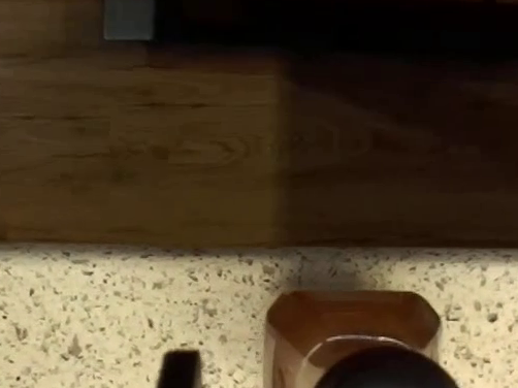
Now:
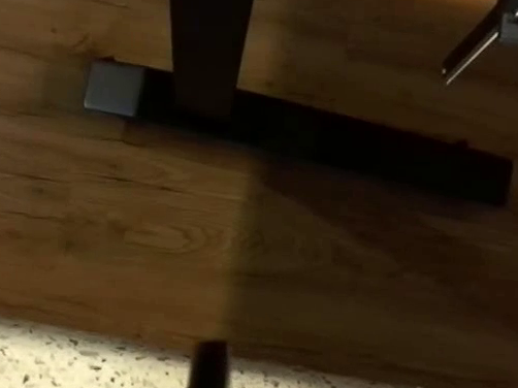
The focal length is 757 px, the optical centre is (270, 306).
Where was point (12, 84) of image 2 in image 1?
[36, 30]
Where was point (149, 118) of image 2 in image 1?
[168, 38]
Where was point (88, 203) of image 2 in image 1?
[127, 134]
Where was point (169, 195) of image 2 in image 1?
[203, 111]
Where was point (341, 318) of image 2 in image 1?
[390, 202]
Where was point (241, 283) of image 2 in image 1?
[287, 185]
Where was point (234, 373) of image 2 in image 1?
[211, 259]
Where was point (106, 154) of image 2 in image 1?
[136, 82]
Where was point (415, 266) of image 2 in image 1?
[458, 137]
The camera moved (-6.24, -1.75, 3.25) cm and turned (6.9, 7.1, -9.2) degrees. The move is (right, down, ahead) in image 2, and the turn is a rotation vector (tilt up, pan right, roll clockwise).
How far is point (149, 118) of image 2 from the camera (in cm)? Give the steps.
Same point in image 1: (168, 38)
Lens distortion: small
Corrected for the turn = (168, 38) rotated by (-6.9, -7.1, 9.2) degrees = (113, 112)
Parallax in x = 113 − 149 = -36 px
Pixels from centre = 113 − 270 = -157 px
Depth = (focal length × move right − pixels from centre × move ahead) ÷ parallax = (757 × (-6.24) − (-157) × 3.25) ÷ (-36) = (-4723.68 − (-510.25)) ÷ (-36) = -4213.43 ÷ (-36) = 117.0 cm
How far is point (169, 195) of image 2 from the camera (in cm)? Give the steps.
Same point in image 1: (203, 111)
Lens distortion: small
Corrected for the turn = (203, 111) rotated by (-6.9, -7.1, 9.2) degrees = (135, 188)
Parallax in x = 135 − 169 = -34 px
Pixels from centre = 135 − 270 = -135 px
Depth = (focal length × move right − pixels from centre × move ahead) ÷ parallax = (757 × (-6.24) − (-135) × 3.25) ÷ (-34) = (-4723.68 − (-438.75)) ÷ (-34) = -4284.93 ÷ (-34) = 126.0 cm
